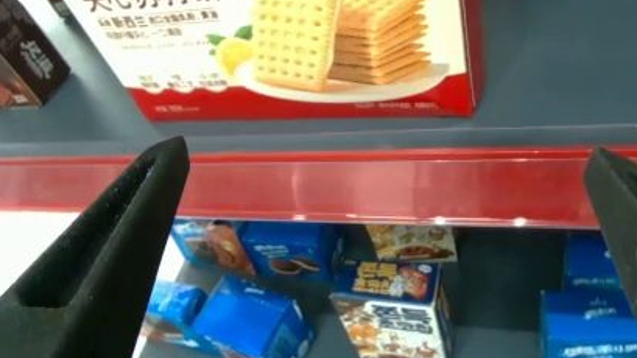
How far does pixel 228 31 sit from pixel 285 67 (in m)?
0.031

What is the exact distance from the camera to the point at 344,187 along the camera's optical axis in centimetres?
26.4

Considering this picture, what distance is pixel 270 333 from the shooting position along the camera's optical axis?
22.18 inches

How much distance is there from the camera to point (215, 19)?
0.242 metres

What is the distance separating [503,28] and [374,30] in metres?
0.104

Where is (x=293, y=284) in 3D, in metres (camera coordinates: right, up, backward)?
(-0.032, -0.141, -0.686)

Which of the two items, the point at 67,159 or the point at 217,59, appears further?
the point at 67,159

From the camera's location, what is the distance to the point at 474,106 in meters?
0.242

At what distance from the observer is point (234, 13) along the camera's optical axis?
23.6 centimetres

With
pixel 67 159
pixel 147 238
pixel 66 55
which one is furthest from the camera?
pixel 66 55

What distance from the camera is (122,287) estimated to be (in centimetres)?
9.4

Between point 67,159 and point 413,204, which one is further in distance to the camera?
point 67,159

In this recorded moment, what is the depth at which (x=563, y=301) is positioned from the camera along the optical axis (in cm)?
45.0

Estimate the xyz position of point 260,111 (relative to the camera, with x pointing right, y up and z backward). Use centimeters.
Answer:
(-3.1, 3.7, -28.1)

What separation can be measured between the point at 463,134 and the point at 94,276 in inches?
7.43

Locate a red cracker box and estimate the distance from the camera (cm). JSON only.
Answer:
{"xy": [299, 3], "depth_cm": 22.2}

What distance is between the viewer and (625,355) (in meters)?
0.429

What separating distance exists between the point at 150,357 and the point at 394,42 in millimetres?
595
